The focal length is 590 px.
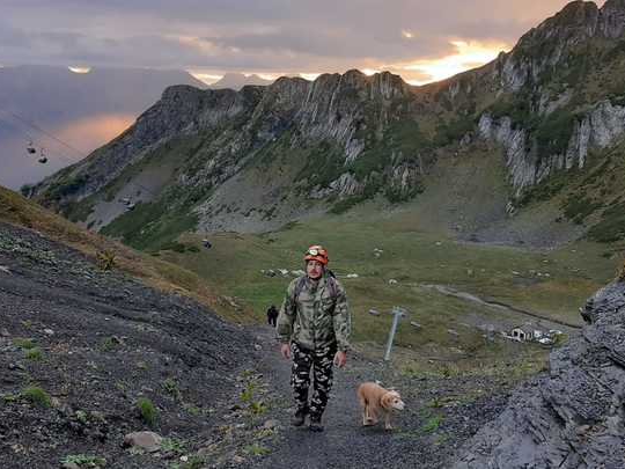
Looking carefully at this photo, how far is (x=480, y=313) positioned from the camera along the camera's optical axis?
73029 mm

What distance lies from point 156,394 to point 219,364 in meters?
8.25

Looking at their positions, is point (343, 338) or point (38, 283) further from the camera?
point (38, 283)

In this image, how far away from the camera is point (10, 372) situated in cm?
1446

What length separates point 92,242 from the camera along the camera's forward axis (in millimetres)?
45016

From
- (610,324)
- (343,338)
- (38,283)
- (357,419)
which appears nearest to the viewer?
(610,324)

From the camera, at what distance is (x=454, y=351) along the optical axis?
55.2 m

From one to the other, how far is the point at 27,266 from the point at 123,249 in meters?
22.3

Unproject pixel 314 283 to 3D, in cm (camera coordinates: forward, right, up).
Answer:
(1226, 3, -101)

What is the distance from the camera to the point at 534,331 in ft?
214

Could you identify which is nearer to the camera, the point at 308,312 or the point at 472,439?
the point at 472,439

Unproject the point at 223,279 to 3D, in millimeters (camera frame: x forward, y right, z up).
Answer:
(72029, -10852, -5536)

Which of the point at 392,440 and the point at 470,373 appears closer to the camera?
the point at 392,440

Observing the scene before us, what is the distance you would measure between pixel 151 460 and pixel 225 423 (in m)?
4.20

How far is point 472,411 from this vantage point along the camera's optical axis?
12.7 metres

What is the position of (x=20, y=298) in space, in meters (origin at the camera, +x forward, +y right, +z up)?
(22.91, -11.47, -2.50)

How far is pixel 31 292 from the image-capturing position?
80.7 ft

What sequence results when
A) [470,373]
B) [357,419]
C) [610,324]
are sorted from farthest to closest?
[470,373] > [357,419] > [610,324]

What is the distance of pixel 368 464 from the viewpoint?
1095cm

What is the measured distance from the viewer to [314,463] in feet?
36.7

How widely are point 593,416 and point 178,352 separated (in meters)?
17.6

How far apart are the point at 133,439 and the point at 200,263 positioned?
205 ft

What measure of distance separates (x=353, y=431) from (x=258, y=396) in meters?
7.86
